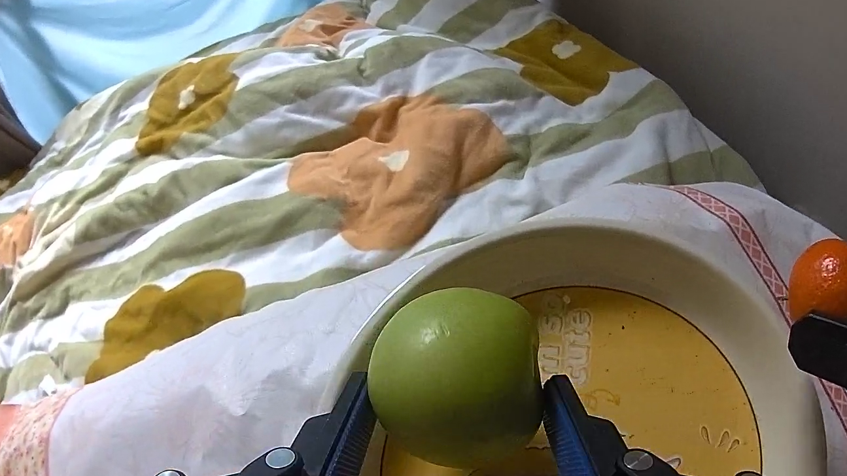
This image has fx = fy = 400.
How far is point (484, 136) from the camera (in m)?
0.49
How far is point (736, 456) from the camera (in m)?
0.13
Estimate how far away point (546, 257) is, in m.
0.17
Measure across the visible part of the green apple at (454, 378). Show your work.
True span ≈ 4.4 cm
Edge pixels: (367, 384), (538, 373)
Span in the image = √((538 - 367)² + (384 - 373)²) = 171 px
